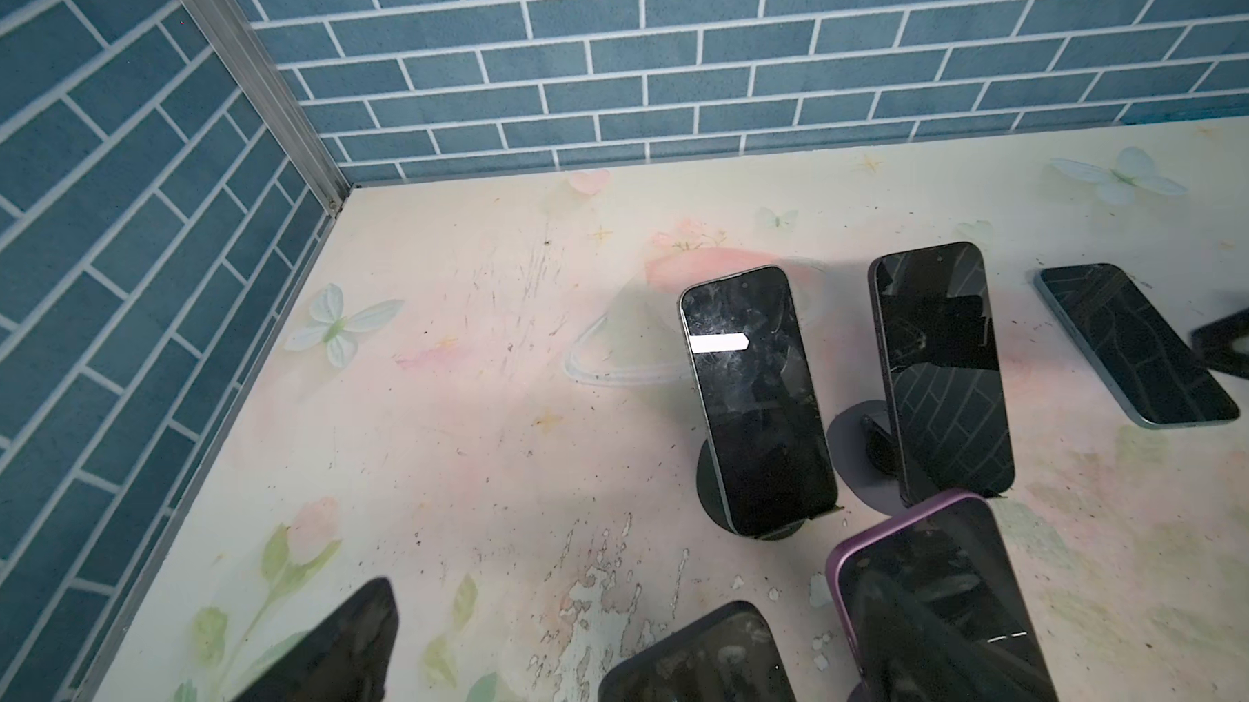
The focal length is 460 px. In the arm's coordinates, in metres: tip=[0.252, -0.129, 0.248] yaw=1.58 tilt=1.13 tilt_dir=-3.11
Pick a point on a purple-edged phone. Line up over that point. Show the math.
Purple-edged phone: at (921, 579)
Spot straight below the gripper: (631, 652)
Error right in the image ≈ 0.114 m
Error up in the image ≈ 0.020 m
Image right, in the arm's axes = (cos(yaw), sin(yaw)) = (cos(1.58), sin(1.58)) = (-0.009, 1.000)
Image up, in the arm's axes = (-sin(yaw), cos(yaw)) = (-1.000, -0.009)
Move = error right × image right + error up × image up = 0.114 × (-0.009, 1.000) + 0.020 × (-1.000, -0.009) = (-0.021, 0.114) m
Goal = tip + move = (0.252, -0.129) + (-0.021, 0.114) = (0.231, -0.015) m
Length of the move = √((-0.021)² + 0.114²) = 0.116 m
Lined up before moving (within 0.02 m)? 0.116 ≥ 0.02, so no
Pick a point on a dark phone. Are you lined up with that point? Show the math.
Dark phone: at (737, 313)
Spot straight below the gripper: (631, 652)
Error right in the image ≈ 0.068 m
Error up in the image ≈ 0.161 m
Image right, in the arm's axes = (cos(yaw), sin(yaw)) = (cos(1.58), sin(1.58)) = (-0.009, 1.000)
Image up, in the arm's axes = (-sin(yaw), cos(yaw)) = (-1.000, -0.009)
Move = error right × image right + error up × image up = 0.068 × (-0.009, 1.000) + 0.161 × (-1.000, -0.009) = (-0.162, 0.067) m
Goal = tip + move = (0.252, -0.129) + (-0.162, 0.067) = (0.090, -0.062) m
Length of the move = √((-0.162)² + 0.067²) = 0.175 m
Lined up (within 0.02 m)? 0.175 ≥ 0.02, so no
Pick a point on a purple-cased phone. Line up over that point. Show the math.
Purple-cased phone: at (944, 499)
Spot straight below the gripper: (631, 652)
Error right in the image ≈ 0.126 m
Error up in the image ≈ 0.044 m
Image right, in the arm's axes = (cos(yaw), sin(yaw)) = (cos(1.58), sin(1.58)) = (-0.009, 1.000)
Image up, in the arm's axes = (-sin(yaw), cos(yaw)) = (-1.000, -0.009)
Move = error right × image right + error up × image up = 0.126 × (-0.009, 1.000) + 0.044 × (-1.000, -0.009) = (-0.045, 0.126) m
Goal = tip + move = (0.252, -0.129) + (-0.045, 0.126) = (0.207, -0.003) m
Length of the move = √((-0.045)² + 0.126²) = 0.134 m
Lined up before moving (within 0.02 m)? 0.134 ≥ 0.02, so no
